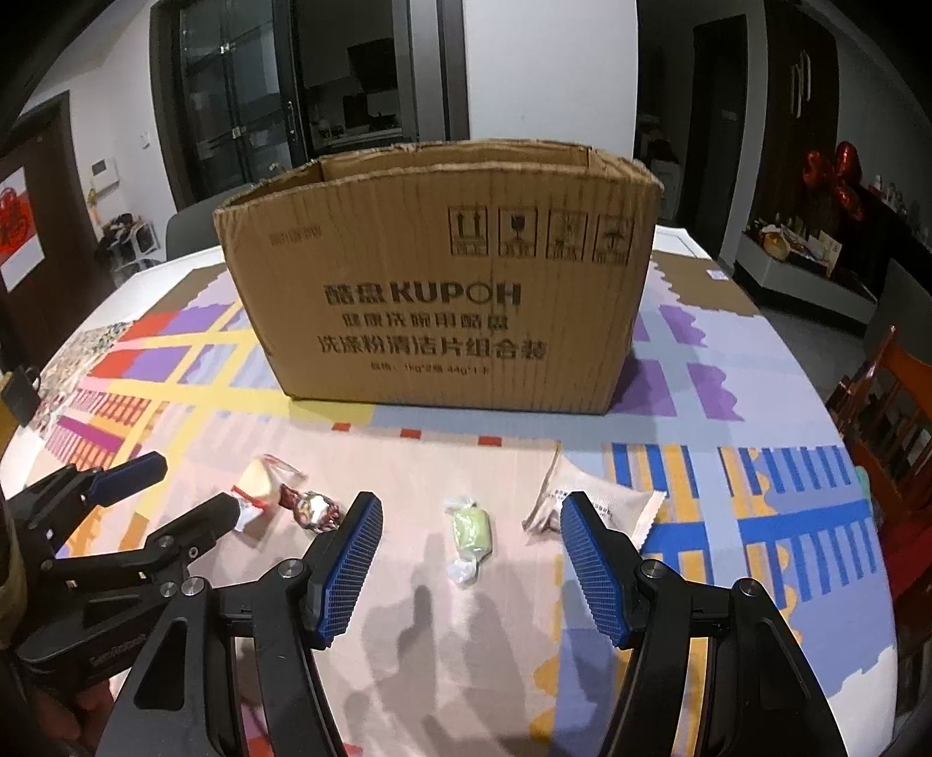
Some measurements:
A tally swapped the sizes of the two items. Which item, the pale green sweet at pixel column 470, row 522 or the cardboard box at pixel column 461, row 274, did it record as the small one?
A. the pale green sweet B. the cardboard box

B

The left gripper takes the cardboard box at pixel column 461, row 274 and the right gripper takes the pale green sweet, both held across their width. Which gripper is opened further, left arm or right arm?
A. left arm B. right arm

A

